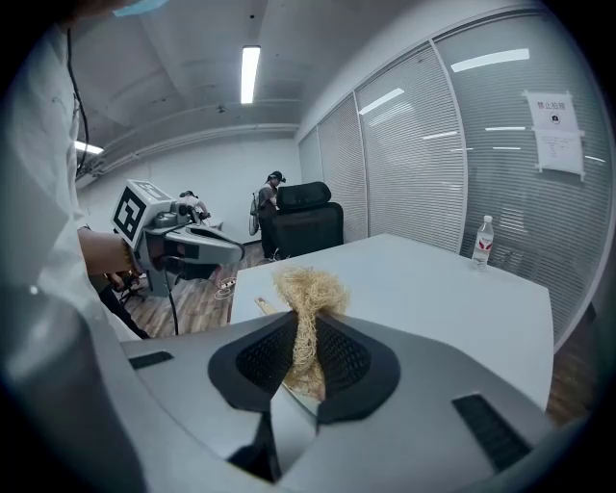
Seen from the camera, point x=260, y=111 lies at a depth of 2422 mm.
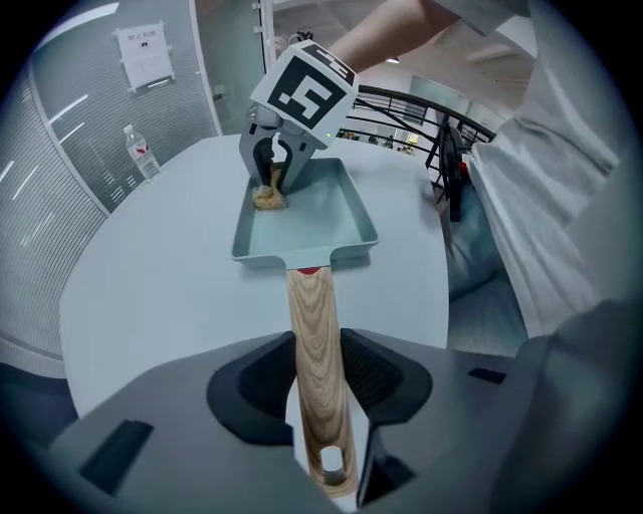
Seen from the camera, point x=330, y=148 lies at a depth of 366 mm.
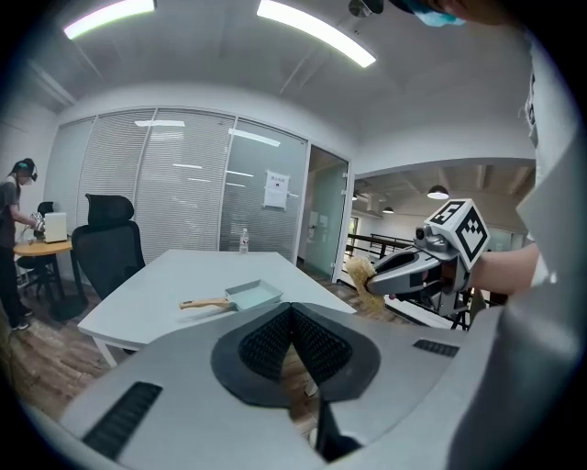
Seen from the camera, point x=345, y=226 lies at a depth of 2315 mm.
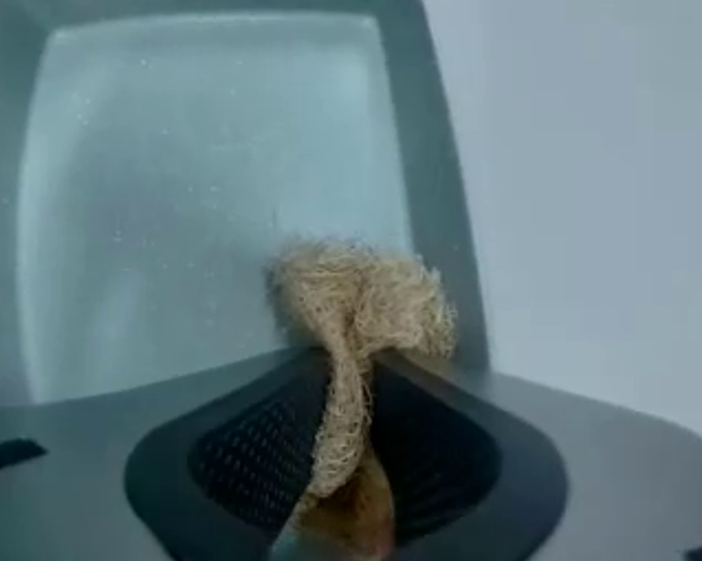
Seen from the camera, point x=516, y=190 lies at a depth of 134 mm.
